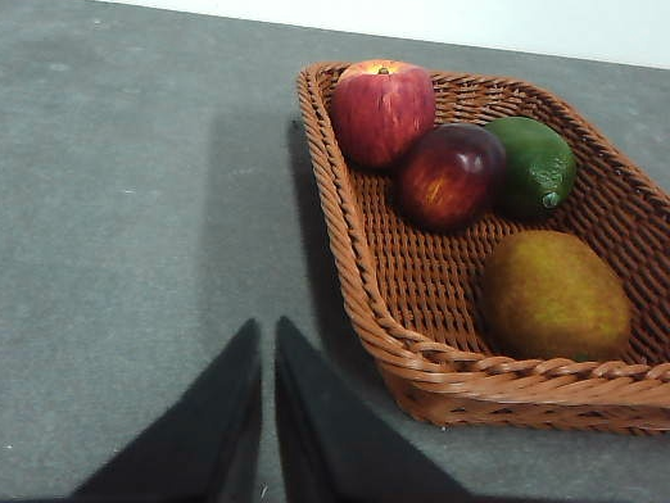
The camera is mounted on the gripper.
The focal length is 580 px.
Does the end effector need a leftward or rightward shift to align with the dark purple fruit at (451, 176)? right
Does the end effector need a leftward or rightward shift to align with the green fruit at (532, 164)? right
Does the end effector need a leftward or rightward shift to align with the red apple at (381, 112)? right
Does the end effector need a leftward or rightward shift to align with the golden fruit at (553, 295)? right
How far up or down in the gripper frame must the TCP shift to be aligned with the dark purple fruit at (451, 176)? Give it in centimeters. 3.3 cm down
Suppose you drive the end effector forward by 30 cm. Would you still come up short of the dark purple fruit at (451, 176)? no
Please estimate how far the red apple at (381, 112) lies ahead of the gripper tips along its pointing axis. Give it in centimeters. ~25.9 cm
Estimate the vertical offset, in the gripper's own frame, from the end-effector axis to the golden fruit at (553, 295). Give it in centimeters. 6.2 cm down
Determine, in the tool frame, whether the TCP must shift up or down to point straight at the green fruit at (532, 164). down
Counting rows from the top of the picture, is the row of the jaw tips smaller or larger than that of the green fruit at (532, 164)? larger
